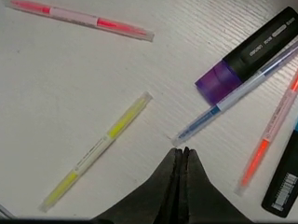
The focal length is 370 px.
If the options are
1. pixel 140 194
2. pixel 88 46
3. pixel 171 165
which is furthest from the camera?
pixel 88 46

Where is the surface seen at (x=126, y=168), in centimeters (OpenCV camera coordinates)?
(-2.0, 5.3, 34.6)

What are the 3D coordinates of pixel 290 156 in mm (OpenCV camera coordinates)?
(119, 37, 295)

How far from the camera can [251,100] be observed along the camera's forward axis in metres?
0.32

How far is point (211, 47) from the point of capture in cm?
32.4

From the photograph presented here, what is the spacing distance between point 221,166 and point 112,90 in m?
0.12

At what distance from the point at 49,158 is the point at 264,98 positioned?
212 mm

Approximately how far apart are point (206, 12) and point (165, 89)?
0.08 m

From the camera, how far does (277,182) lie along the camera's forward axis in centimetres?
29.9

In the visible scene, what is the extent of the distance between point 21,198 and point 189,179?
30.8 centimetres

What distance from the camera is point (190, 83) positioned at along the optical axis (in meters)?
0.33

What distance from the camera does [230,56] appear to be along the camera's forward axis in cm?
30.7

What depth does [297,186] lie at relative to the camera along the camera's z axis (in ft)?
0.96

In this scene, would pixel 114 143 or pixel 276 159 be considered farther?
pixel 114 143

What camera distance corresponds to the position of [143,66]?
13.44 inches

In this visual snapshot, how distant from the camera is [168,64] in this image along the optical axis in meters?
0.34

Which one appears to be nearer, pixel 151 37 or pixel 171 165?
pixel 171 165

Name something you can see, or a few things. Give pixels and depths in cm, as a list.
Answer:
- purple highlighter (253,64): 30.1 cm
- orange pen (277,116): 30.1 cm
- blue pen (240,93): 31.1 cm
